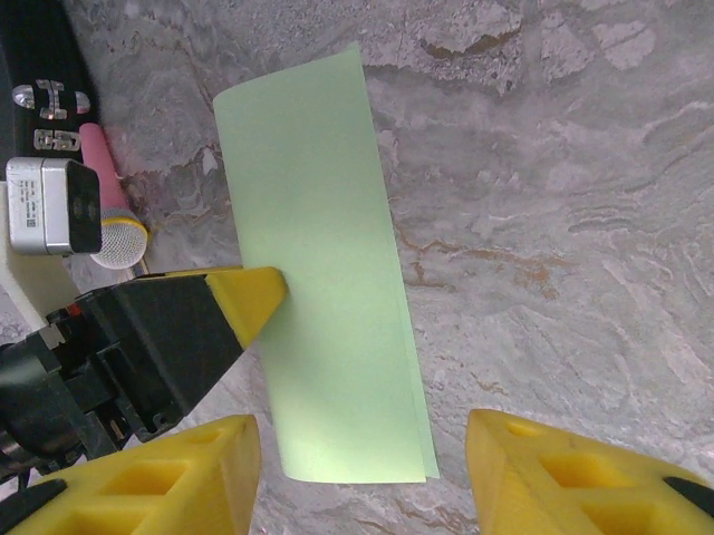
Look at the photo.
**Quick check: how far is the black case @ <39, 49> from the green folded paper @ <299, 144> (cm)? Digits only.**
41.5

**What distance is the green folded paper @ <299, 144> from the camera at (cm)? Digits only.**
21.2

